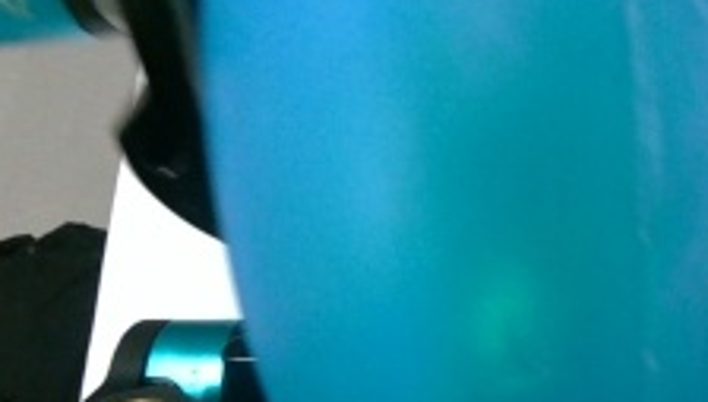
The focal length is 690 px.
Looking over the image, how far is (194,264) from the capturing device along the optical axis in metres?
0.28

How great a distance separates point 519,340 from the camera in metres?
0.05

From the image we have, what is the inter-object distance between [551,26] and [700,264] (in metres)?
0.02

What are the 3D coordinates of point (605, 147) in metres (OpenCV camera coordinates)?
(0.018, -0.004, 0.048)

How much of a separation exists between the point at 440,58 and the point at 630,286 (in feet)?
0.07

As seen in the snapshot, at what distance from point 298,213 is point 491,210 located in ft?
0.05

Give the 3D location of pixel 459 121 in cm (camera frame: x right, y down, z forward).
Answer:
(0.8, -0.6, 4.9)

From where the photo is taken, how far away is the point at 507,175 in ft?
0.16

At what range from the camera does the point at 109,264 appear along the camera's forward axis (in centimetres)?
28.5

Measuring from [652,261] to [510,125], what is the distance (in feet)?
0.05

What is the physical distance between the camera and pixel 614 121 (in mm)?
47

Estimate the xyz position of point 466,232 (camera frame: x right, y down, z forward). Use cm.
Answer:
(0.8, 0.2, 4.9)

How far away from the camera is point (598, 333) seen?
0.05 m

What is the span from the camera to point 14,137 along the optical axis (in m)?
0.99

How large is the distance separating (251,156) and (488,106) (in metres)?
0.02

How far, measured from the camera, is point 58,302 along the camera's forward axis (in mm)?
406

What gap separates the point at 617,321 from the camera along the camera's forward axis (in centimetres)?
4.8
